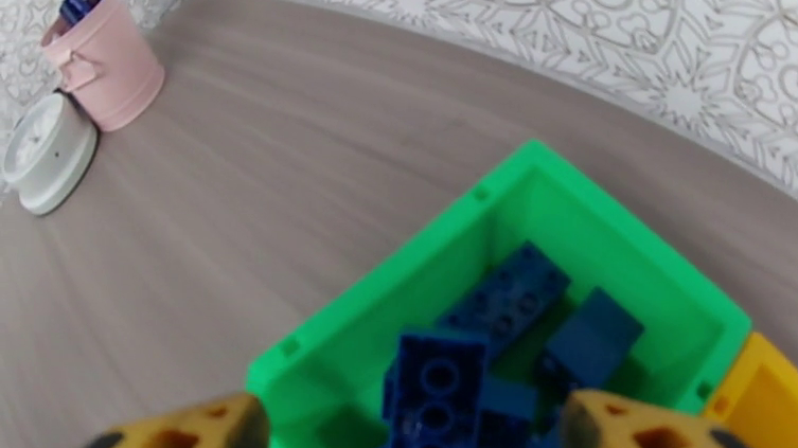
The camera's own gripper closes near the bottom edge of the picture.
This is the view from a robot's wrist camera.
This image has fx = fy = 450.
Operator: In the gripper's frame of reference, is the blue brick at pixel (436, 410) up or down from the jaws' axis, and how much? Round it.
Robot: For the arm to point straight at the blue brick at pixel (436, 410), its up/down shift in the gripper frame is 2in down.
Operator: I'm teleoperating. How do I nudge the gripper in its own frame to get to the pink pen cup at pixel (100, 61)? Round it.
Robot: 11in to the left, 2in up and 10in forward in the gripper frame.
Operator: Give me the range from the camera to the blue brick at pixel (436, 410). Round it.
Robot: Maybe 6in.
